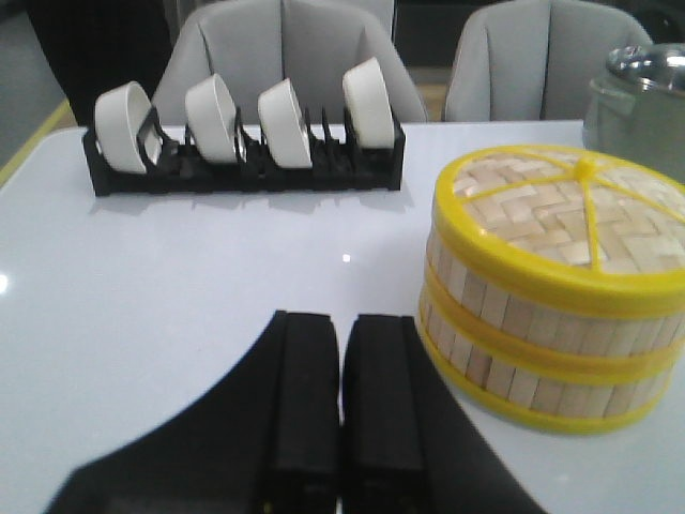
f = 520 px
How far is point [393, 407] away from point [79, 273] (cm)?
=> 54.5 cm
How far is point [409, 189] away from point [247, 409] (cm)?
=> 66.2 cm
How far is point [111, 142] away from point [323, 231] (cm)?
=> 28.5 cm
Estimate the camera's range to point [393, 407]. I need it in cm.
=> 8.5 cm
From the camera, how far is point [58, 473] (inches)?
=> 14.5 in
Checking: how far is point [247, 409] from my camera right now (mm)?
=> 80 mm
